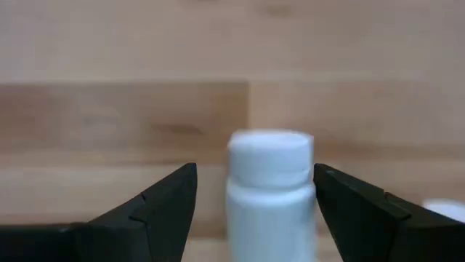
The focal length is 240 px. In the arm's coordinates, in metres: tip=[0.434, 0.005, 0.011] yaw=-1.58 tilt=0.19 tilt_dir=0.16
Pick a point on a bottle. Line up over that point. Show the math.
Bottle: pixel (270, 188)
Spot straight below the gripper: (259, 171)
Gap right in the picture ≈ 0.004 m
Gap up in the picture ≈ -0.004 m
Picture right, in the arm's axes = (cos(yaw), sin(yaw)) = (cos(-1.58), sin(-1.58)) = (-0.009, -1.000)
Picture up, in the arm's axes = (-sin(yaw), cos(yaw)) = (1.000, -0.009)
Move = gap right · picture right + gap up · picture up = 0.004 · (-0.009, -1.000) + (-0.004) · (1.000, -0.009) = (-0.004, -0.004) m
Goal = tip + move = (0.434, 0.005) + (-0.004, -0.004) = (0.430, 0.001) m
Distance to move = √((-0.004)² + (-0.004)²) = 0.006 m
Already lined up (within 0.02 m)? 0.006 < 0.02, so yes
